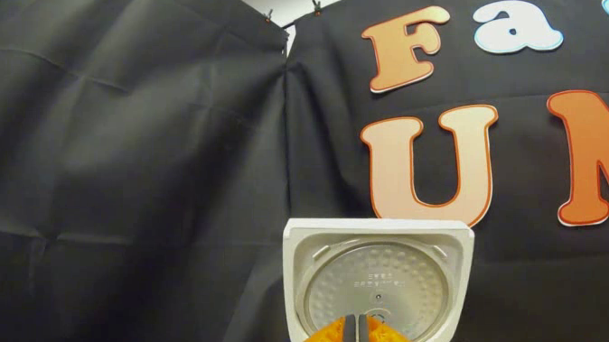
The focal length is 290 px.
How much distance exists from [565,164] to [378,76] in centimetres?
57.8

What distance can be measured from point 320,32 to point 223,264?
3.349ft

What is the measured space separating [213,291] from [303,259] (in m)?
0.44

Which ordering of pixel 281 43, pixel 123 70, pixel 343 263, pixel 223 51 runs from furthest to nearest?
pixel 281 43, pixel 223 51, pixel 123 70, pixel 343 263

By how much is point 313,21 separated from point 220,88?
0.60 meters

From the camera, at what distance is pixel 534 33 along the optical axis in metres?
0.49

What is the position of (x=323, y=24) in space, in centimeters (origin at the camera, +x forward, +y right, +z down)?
(106.4, 5.1, -69.4)

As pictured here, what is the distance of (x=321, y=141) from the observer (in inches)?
37.02

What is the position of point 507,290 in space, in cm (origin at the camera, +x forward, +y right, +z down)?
(47.3, 44.2, 30.0)

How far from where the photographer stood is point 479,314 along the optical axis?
1.660 ft

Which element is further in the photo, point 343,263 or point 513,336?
point 513,336

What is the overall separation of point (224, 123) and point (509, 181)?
2.507ft

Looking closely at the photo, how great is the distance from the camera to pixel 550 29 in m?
0.46

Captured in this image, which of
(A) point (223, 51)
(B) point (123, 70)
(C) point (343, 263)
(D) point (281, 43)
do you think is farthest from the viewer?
(D) point (281, 43)

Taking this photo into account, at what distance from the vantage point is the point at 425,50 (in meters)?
0.71

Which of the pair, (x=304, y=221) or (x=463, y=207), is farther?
(x=463, y=207)

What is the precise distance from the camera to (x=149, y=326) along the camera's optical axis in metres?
0.51

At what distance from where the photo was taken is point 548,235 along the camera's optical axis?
16.89 inches

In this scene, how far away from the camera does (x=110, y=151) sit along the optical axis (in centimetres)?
54.6

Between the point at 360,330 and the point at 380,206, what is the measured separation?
610 mm

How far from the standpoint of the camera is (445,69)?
654 mm

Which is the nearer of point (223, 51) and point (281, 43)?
point (223, 51)

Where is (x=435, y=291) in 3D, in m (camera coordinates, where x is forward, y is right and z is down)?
(0.337, 0.176, 0.191)
